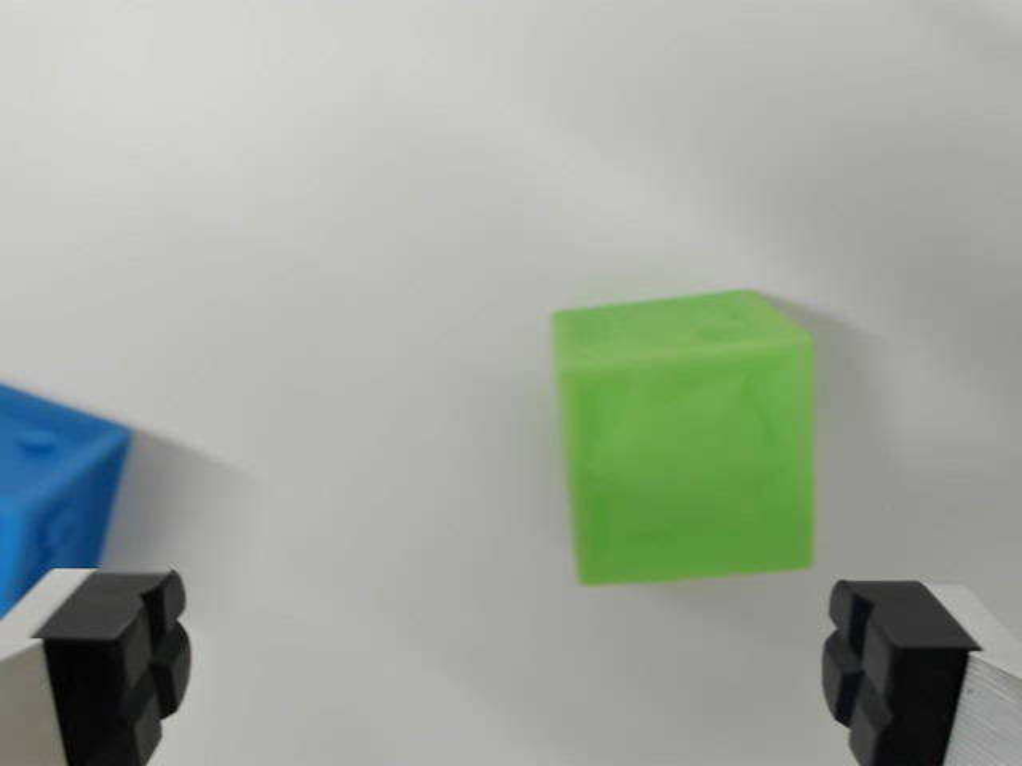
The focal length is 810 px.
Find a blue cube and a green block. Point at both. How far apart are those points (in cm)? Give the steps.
Blue cube: pixel (61, 455), depth: about 21.1 cm
Green block: pixel (687, 391), depth: about 17.4 cm
Difference in the image plane: about 15.6 cm
Depth difference = 21.1 - 17.4 = 3.7 cm
Distance = sqrt(difference in the image plane^2 + depth difference^2) = sqrt(15.6^2 + 3.7^2) = 16.0 cm
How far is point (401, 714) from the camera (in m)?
0.26
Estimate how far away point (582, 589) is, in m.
0.25
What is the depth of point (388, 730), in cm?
26.1
